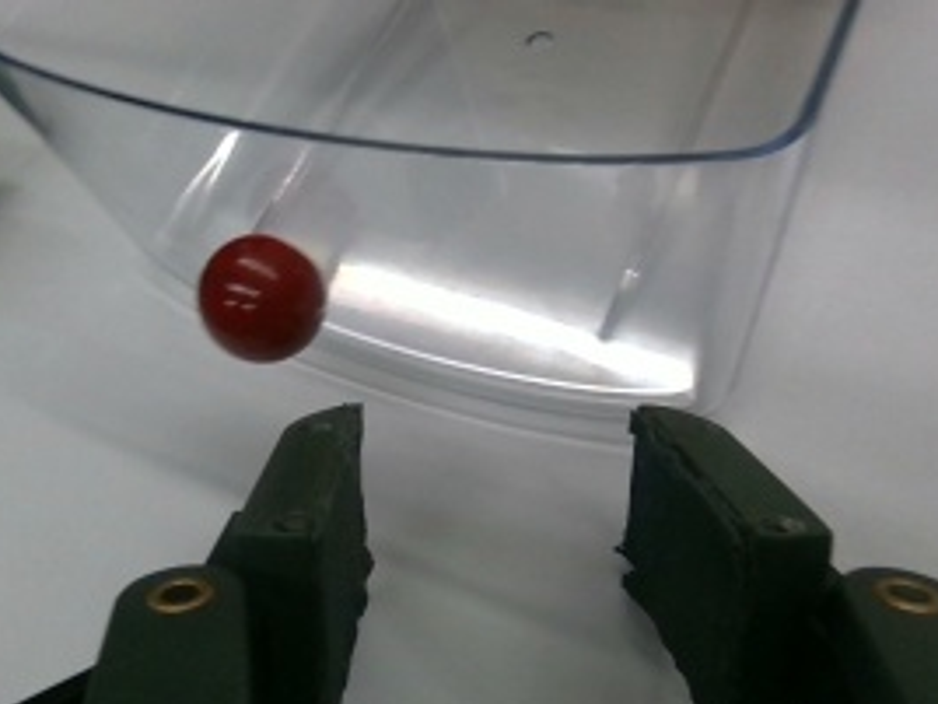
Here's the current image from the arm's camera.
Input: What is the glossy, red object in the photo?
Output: A round ball or knob
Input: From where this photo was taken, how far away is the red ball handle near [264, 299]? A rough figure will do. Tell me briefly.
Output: Depth: 0.09 metres.
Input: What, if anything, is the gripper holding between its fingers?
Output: Nothing
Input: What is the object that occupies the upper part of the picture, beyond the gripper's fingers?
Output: It is a clear plastic container with a bluish rim.
